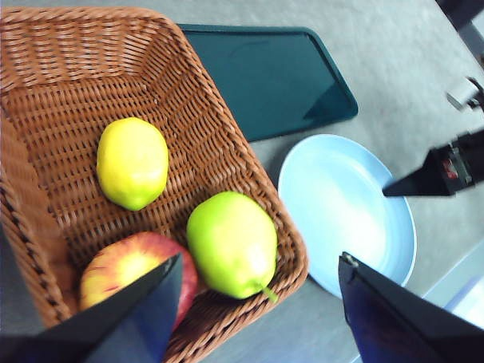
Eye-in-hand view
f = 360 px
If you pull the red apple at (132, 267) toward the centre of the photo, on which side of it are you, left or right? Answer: right
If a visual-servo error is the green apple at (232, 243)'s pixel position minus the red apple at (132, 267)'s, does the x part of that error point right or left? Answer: right
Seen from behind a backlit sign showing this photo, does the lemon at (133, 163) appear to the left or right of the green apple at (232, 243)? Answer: right
